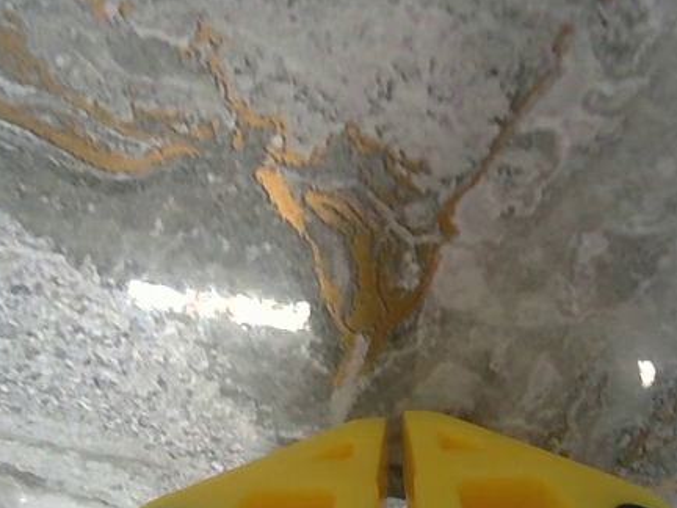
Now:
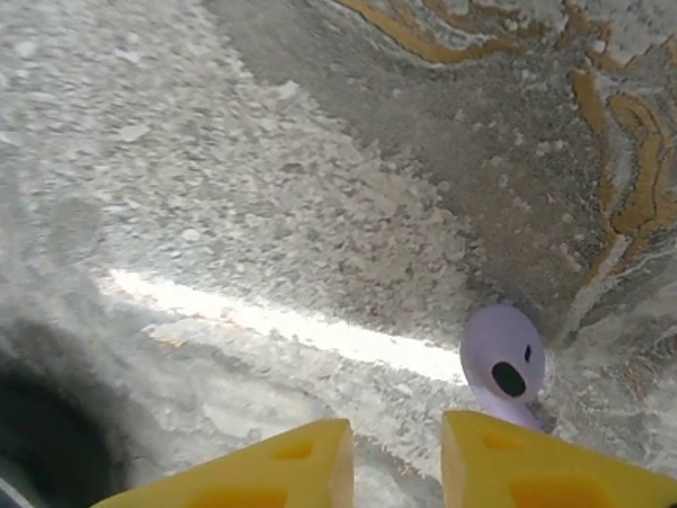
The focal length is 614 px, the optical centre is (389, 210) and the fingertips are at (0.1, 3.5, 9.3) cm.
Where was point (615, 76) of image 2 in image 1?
[302, 171]
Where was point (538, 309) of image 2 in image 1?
[298, 413]
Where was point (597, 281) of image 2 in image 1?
[349, 382]
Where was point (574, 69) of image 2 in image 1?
[258, 168]
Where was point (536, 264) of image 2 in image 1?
[282, 369]
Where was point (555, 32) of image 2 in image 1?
[227, 130]
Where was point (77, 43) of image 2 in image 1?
out of view
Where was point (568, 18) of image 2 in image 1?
[235, 114]
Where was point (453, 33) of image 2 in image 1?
[127, 142]
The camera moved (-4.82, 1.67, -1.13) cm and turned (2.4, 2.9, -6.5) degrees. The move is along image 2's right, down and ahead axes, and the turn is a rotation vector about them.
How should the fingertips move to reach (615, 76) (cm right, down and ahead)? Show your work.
In image 1: (302, 171)
Lens distortion: small
With the camera's turn undone = (302, 171) rotated by (-2.4, -2.9, 6.5) degrees = (274, 185)
Parallax in x = 274 - 615 = -341 px
Pixels from centre = 274 - 389 = -115 px
Depth = (focal length * move right - pixels from centre * move ahead) / parallax = (614 * (-4.82) - (-115) * (-1.13)) / (-341) = (-2959.48 - 129.95) / (-341) = -3089.43 / (-341) = 9.1 cm
Right of the camera = (x - centre x) * depth / focal length = (615 - 389) * 9.1 / 614 = 3.3 cm
Down from the camera = (y - centre y) * depth / focal length = (76 - 210) * 9.1 / 614 = -2.0 cm
From the fingertips = (right, down, depth) - fingertips = (3.3, -2.0, 9.1) - (0.1, 3.5, 9.3) = (3.2, -5.5, -0.2) cm
Between the fingers? no
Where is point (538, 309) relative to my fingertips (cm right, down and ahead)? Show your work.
In image 1: (298, 413)
Lens distortion: small
With the camera's turn undone = (298, 413) rotated by (-2.4, -2.9, 6.5) degrees = (240, 430)
Parallax in x = 240 - 538 = -298 px
Pixels from centre = 240 - 389 = -149 px
Depth = (focal length * move right - pixels from centre * move ahead) / parallax = (614 * (-4.82) - (-149) * (-1.13)) / (-298) = (-2959.48 - 168.37) / (-298) = -3127.85 / (-298) = 10.5 cm
Right of the camera = (x - centre x) * depth / focal length = (538 - 389) * 10.5 / 614 = 2.5 cm
Down from the camera = (y - centre y) * depth / focal length = (309 - 210) * 10.5 / 614 = 1.7 cm
From the fingertips = (right, down, depth) - fingertips = (2.5, 1.7, 10.5) - (0.1, 3.5, 9.3) = (2.4, -1.8, 1.2) cm
Between the fingers? no
